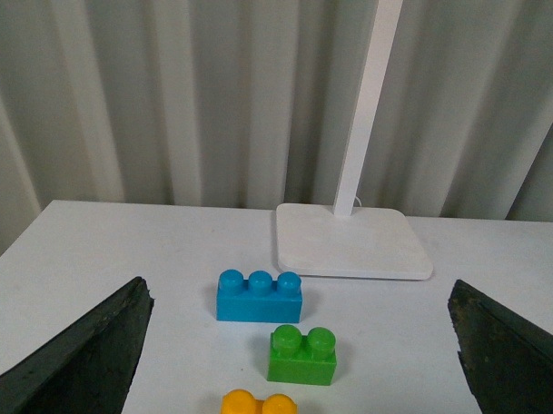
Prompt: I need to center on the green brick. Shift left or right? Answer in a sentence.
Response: To grasp the green brick, the jaws have to slide right.

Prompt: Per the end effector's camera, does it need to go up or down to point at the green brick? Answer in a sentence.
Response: Judging by the wrist camera, the tool tip reaches alignment with the green brick by moving down.

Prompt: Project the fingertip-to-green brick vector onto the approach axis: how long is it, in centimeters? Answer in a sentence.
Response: Only counting the approach direction, the green brick is forward of the fingertip plane by 15.4 cm.

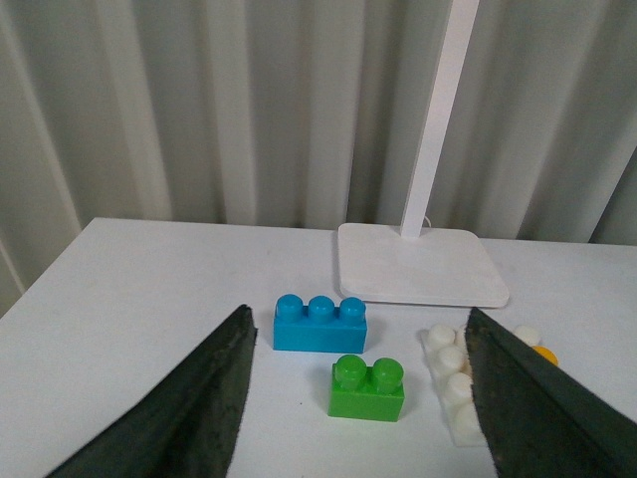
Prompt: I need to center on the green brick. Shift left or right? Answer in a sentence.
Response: To grasp the green brick, the jaws have to slide right.

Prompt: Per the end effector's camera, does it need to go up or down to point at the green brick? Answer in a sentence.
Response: Judging by the wrist camera, the tool tip reaches alignment with the green brick by moving down.

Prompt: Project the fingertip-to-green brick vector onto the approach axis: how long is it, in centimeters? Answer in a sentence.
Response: Only counting the approach direction, the green brick is forward of the fingertip plane by 15.7 cm.

